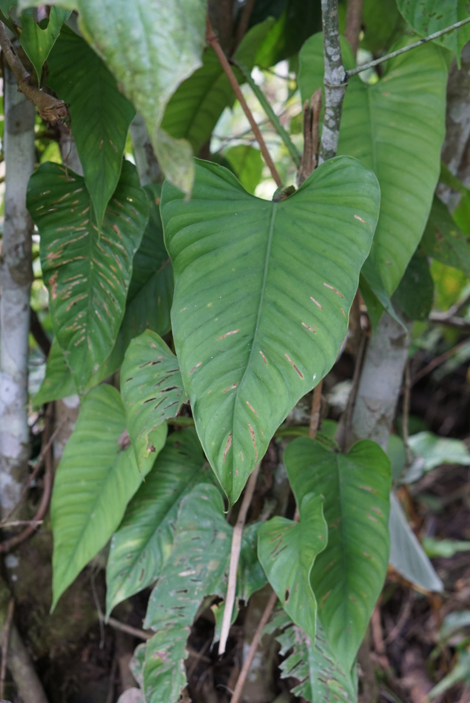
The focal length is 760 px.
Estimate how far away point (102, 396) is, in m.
0.90
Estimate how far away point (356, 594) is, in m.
0.78
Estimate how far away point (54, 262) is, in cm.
80.6
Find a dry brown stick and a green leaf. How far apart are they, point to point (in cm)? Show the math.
Dry brown stick: pixel (236, 560), depth ≈ 80.8 cm
Green leaf: pixel (262, 298), depth ≈ 66.0 cm
Offset in the image plane ≈ 27.1 cm
Depth offset = 80.8 − 66.0 = 14.8 cm
Distance = √(offset in the image plane² + depth offset²) = √(27.1² + 14.8²) = 30.9 cm
